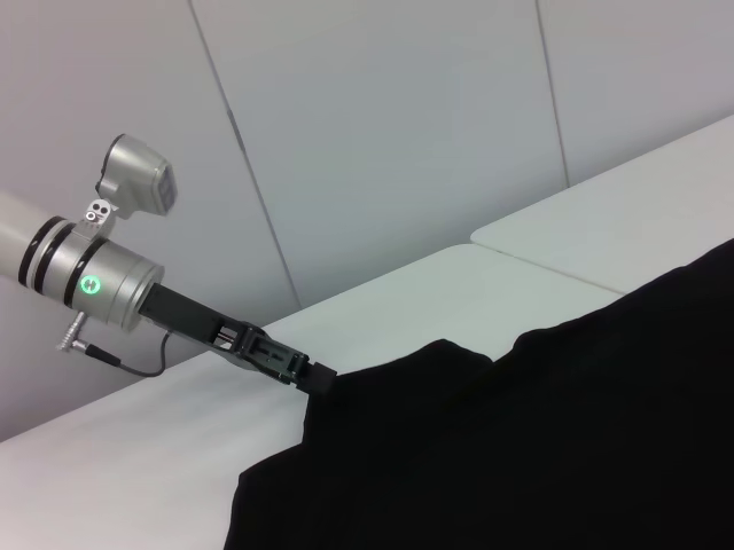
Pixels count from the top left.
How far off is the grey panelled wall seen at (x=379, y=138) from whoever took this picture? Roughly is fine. Roughly 32 in from the viewpoint.
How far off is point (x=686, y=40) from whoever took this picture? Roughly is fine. Roughly 37 in from the viewpoint.
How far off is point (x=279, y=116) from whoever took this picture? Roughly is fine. Roughly 30 in from the viewpoint.
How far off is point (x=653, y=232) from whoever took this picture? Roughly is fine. Roughly 28 in from the viewpoint.
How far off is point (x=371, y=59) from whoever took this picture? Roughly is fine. Roughly 31 in from the viewpoint.
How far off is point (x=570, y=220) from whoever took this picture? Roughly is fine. Roughly 32 in from the viewpoint.
